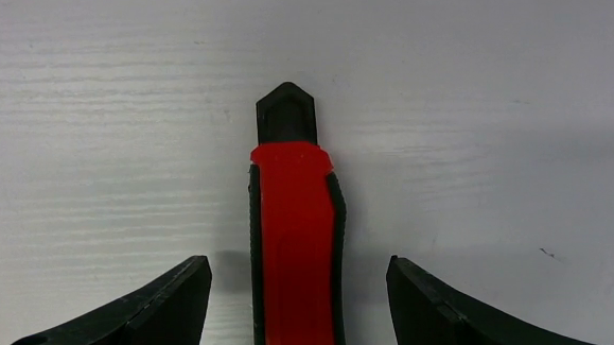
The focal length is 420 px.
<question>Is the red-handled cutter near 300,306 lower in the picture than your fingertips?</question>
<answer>Yep</answer>
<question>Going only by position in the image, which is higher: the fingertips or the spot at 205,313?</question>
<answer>The fingertips</answer>
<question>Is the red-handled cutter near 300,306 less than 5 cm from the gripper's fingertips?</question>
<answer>Yep</answer>
